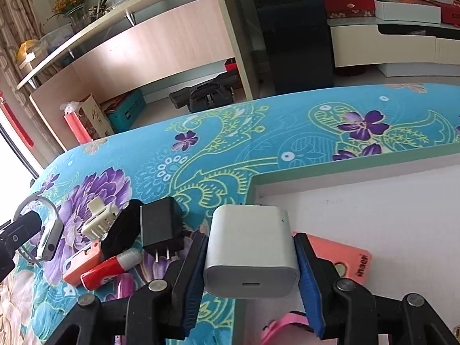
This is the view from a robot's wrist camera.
To get the tray at (417, 208) over to the white charger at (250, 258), would it have to go right or left in the image?
A: right
B: left
B
Does the white charger have a width larger than 20 mm?
A: No
B: Yes
B
Imagine the robot picked up the tray at (417, 208) and placed it at the white charger. Would it have moved the object closer to the camera or farther from the camera?
A: closer
B: farther
A
